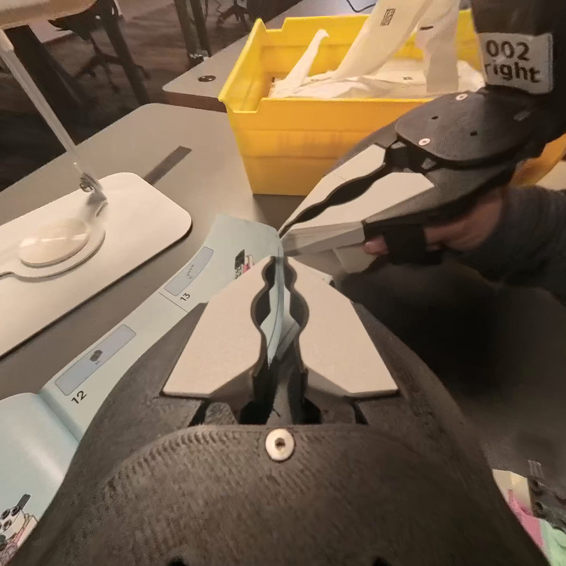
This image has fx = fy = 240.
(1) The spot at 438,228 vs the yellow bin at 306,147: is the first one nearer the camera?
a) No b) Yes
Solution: b) Yes
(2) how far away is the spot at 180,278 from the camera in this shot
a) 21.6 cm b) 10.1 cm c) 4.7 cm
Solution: a) 21.6 cm
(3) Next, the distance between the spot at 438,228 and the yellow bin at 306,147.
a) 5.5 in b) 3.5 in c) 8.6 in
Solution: a) 5.5 in
